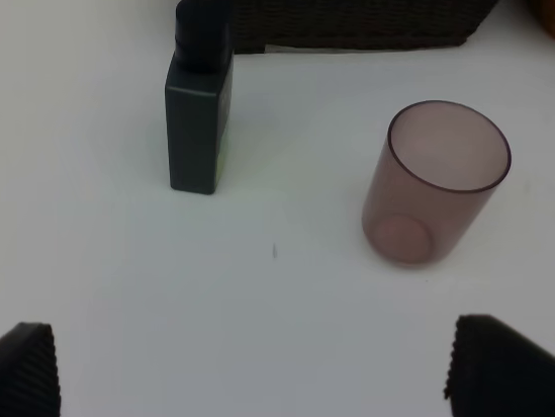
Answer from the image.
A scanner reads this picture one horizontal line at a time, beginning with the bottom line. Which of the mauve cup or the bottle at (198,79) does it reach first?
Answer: The mauve cup
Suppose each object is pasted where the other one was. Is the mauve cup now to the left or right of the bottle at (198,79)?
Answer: Left
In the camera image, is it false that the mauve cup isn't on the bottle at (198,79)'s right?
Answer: Yes
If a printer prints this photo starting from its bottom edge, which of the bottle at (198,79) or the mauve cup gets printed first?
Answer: The mauve cup
